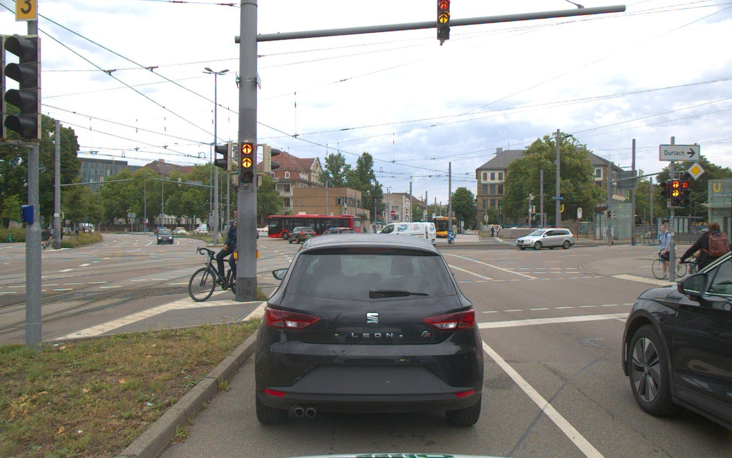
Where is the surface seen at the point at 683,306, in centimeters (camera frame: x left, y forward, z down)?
(-242, 478, 60)

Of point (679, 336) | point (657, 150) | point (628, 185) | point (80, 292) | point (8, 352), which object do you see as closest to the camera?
point (679, 336)

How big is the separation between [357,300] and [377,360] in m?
0.41

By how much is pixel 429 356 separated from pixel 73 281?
58.9 ft

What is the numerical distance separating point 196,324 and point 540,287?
10.8m

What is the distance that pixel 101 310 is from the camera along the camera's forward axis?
12232 mm

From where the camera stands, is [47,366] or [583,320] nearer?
[47,366]

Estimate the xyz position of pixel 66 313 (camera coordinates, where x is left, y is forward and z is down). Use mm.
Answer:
(5740, 11574, 1588)

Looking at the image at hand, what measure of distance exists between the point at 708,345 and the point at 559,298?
10352 millimetres

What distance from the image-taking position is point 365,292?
13.9 feet

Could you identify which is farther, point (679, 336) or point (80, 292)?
point (80, 292)

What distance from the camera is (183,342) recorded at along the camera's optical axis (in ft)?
25.2

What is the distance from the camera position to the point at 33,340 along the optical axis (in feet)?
28.2

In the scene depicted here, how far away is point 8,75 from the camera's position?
668 centimetres

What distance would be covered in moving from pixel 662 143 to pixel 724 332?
1767 cm

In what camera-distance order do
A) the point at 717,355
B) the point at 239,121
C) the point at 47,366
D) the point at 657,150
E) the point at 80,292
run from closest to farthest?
the point at 717,355 < the point at 47,366 < the point at 239,121 < the point at 80,292 < the point at 657,150

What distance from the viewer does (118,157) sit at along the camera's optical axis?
35.3 m

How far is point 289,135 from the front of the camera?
1071 inches

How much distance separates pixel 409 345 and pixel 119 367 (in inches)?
142

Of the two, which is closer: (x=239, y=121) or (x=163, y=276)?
(x=239, y=121)

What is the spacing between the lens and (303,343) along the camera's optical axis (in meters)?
4.15

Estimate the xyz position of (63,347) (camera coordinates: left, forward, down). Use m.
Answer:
(3.80, 7.57, 1.43)

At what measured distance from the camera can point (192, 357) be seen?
6727mm
